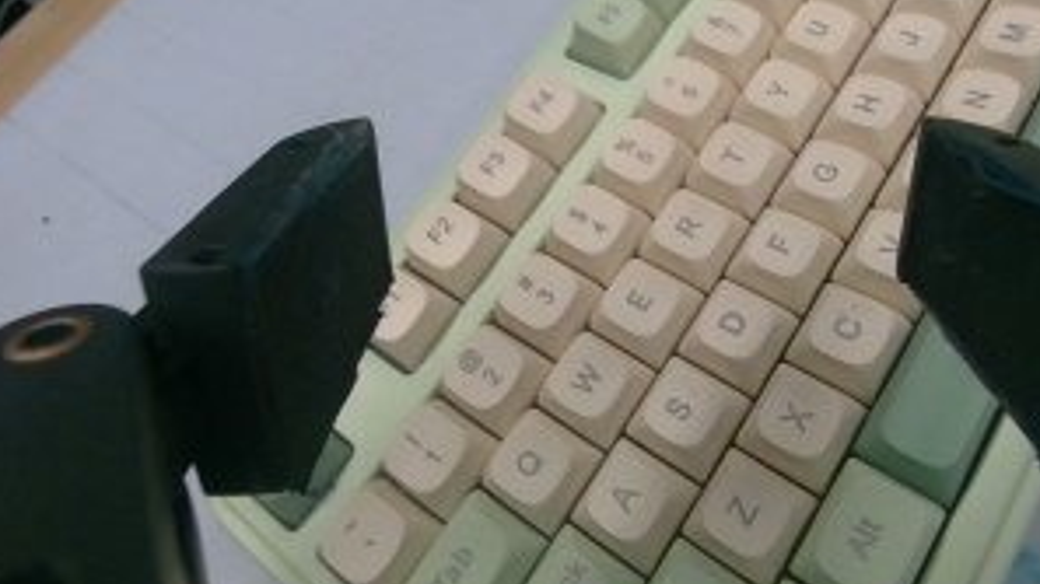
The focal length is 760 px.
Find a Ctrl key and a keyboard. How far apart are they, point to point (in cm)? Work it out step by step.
Ctrl key: at (859, 557), depth ≈ 12.2 cm
Keyboard: at (670, 438), depth ≈ 13.8 cm
Difference in the image plane ≈ 3.3 cm
Depth difference = 13.8 - 12.2 = 1.6 cm
Straight-line distance = √(difference in the image plane² + depth difference²) = √(3.3² + 1.6²) = 3.7 cm
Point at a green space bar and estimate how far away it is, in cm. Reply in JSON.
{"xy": [922, 435], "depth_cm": 12.8}
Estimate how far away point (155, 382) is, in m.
0.070
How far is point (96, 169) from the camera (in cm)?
27.6
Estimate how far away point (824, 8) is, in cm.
17.5
